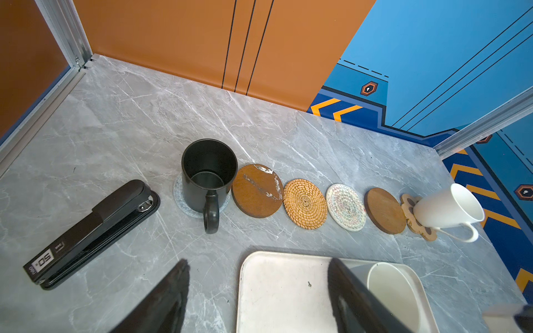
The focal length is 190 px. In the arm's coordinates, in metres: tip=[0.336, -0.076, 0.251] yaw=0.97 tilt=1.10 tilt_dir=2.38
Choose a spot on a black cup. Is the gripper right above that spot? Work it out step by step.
Black cup: pixel (209, 175)
Spot straight below the gripper: (208, 292)
Gap right in the image ≈ -0.026 m
Gap up in the image ≈ 0.176 m
Image right, in the arm's axes = (cos(yaw), sin(yaw)) = (cos(0.97), sin(0.97)) = (0.565, 0.825)
Image up, in the arm's axes = (-sin(yaw), cos(yaw)) = (-0.825, 0.565)
Move = gap right * image right + gap up * image up = -0.026 * (0.565, 0.825) + 0.176 * (-0.825, 0.565) = (-0.160, 0.078) m
Goal = tip + move = (0.336, -0.076) + (-0.160, 0.078) = (0.176, 0.002) m
Distance to move = sqrt((-0.160)^2 + 0.078^2) = 0.178 m
Lined up (within 0.02 m)? 0.178 >= 0.02, so no
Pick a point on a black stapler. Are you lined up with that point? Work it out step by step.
Black stapler: pixel (92, 233)
Spot straight below the gripper: (208, 292)
Gap right in the image ≈ -0.156 m
Gap up in the image ≈ 0.057 m
Image right, in the arm's axes = (cos(yaw), sin(yaw)) = (cos(0.97), sin(0.97)) = (0.565, 0.825)
Image up, in the arm's axes = (-sin(yaw), cos(yaw)) = (-0.825, 0.565)
Move = gap right * image right + gap up * image up = -0.156 * (0.565, 0.825) + 0.057 * (-0.825, 0.565) = (-0.135, -0.096) m
Goal = tip + move = (0.336, -0.076) + (-0.135, -0.096) = (0.201, -0.172) m
Distance to move = sqrt((-0.135)^2 + (-0.096)^2) = 0.166 m
Lined up (within 0.02 m)? 0.166 >= 0.02, so no
